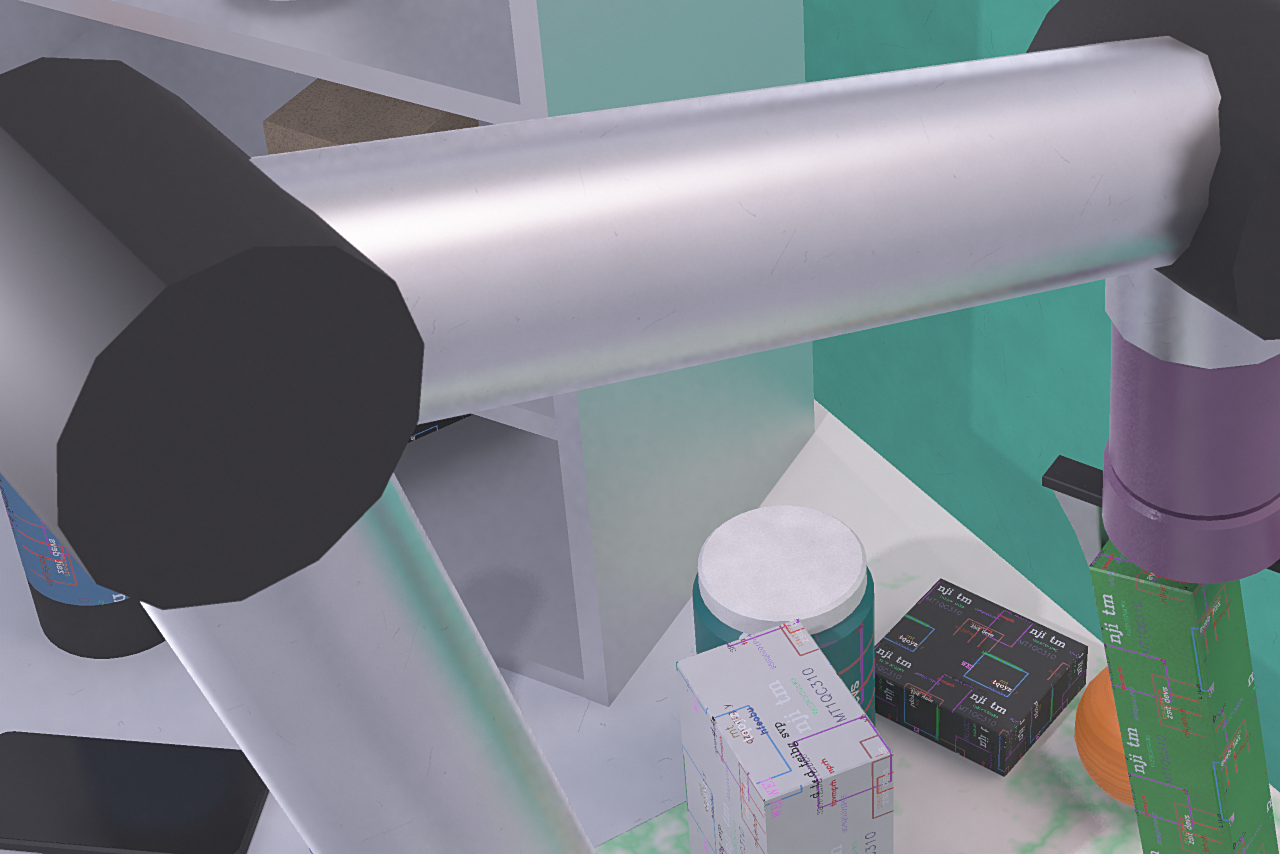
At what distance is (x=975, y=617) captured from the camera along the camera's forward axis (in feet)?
4.379

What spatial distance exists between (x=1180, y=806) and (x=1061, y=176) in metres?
0.398

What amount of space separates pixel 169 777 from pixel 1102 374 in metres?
0.658

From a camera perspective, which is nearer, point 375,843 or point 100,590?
point 375,843

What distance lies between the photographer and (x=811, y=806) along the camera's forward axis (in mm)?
1099

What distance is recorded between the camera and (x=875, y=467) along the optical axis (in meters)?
1.474

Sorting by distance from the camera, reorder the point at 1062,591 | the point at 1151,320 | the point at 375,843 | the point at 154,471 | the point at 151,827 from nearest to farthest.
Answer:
the point at 154,471 < the point at 375,843 < the point at 1151,320 < the point at 151,827 < the point at 1062,591

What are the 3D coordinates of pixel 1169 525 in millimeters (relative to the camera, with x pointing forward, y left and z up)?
(955, -195, -36)

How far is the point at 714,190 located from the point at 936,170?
82 mm

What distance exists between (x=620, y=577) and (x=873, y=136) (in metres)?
0.595

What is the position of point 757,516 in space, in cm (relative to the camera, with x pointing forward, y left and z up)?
(123.2, -5.6, -4.2)

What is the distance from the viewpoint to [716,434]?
4.495ft

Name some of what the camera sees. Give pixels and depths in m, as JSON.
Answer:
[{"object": "box", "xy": [975, 676], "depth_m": 1.303}]

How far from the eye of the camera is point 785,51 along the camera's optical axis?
1.314m

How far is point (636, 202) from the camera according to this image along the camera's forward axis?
687 mm

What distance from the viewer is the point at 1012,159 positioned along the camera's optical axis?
0.769 m

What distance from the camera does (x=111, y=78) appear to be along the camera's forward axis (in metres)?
0.650

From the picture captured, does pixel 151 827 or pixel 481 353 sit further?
pixel 151 827
